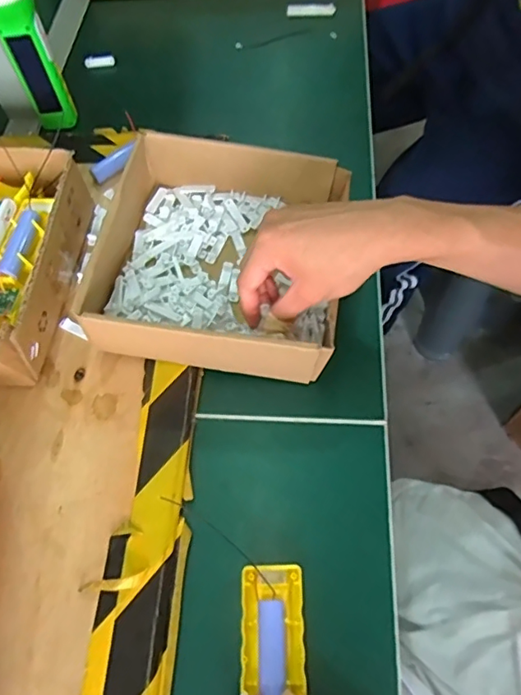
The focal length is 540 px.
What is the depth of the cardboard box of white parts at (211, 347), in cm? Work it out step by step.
Edge pixels: (79, 281), (337, 320)
Real size ≈ 23.4 cm
Size in the image = √((337 − 79)² + (320 − 281)²) = 261 px
Distance from the camera = focal length × real size ÷ size in the image = 540 × 23.4 ÷ 261 = 48.4 cm
